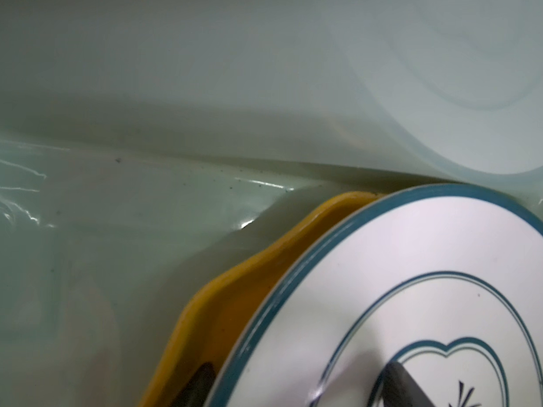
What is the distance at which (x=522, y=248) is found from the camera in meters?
0.11

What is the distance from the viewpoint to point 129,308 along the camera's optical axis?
10.6cm

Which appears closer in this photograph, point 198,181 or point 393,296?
point 393,296

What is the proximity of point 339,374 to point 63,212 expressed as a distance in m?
0.10

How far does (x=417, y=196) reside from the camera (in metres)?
0.09

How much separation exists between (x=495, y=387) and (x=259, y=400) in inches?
3.77

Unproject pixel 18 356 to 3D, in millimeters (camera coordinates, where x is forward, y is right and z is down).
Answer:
(101, -79, 45)

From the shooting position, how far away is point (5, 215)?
99 millimetres

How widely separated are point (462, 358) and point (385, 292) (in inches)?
1.74

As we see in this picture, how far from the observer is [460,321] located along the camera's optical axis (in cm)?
9.8

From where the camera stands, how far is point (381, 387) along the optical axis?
86 millimetres

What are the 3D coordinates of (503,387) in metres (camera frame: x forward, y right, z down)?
(0.103, 0.089, 0.066)

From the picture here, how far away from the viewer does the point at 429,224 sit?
9.2 centimetres

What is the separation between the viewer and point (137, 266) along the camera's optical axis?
106mm

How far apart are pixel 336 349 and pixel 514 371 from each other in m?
0.08

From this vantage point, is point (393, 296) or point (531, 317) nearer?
point (393, 296)

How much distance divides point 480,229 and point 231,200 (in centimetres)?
9.2

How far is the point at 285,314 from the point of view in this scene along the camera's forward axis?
72 millimetres

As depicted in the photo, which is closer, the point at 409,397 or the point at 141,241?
the point at 409,397

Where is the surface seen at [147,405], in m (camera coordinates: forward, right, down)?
(0.086, -0.034, 0.053)

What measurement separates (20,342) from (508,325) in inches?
6.70
